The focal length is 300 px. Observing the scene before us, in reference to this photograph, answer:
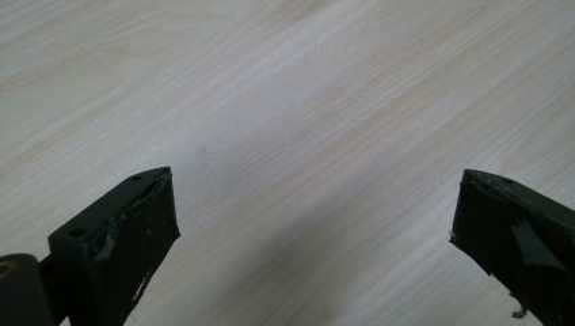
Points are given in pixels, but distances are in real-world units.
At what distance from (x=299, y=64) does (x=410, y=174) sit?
0.286 feet

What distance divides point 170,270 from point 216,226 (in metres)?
0.030

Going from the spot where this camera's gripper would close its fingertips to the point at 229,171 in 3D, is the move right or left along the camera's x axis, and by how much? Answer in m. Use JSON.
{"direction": "left", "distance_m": 0.040}

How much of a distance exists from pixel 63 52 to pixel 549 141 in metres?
0.280

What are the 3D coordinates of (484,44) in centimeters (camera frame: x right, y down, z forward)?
(12.1, -7.3, 17.9)

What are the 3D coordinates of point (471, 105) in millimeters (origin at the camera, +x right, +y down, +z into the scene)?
(105, -33, 168)

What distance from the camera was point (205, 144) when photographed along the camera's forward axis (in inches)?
6.15

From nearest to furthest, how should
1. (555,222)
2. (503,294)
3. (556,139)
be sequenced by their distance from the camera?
(555,222), (503,294), (556,139)

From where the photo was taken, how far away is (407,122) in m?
0.164

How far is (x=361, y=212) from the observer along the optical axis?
0.494ft

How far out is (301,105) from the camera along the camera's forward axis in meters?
0.164

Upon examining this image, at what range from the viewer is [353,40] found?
0.175 metres

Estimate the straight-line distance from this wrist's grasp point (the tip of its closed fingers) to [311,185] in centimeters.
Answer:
4.0

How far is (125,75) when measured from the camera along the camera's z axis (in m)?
0.164

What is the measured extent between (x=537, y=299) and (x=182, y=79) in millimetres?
171

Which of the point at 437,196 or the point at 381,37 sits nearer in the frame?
the point at 437,196

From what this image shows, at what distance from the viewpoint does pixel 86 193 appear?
0.484ft

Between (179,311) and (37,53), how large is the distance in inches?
6.40

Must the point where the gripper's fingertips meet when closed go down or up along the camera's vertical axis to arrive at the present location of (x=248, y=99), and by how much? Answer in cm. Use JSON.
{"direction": "up", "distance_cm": 4.3}

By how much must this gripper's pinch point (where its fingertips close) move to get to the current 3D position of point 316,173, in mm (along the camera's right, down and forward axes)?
(6, -2, 41)

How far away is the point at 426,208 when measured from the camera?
152mm

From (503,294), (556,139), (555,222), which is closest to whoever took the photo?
(555,222)

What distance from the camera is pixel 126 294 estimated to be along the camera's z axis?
0.229 feet

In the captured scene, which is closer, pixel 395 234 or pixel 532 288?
pixel 532 288

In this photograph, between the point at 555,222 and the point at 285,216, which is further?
the point at 285,216

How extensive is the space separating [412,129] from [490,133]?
44mm

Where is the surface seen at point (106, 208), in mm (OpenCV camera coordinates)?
(-42, 10, 67)
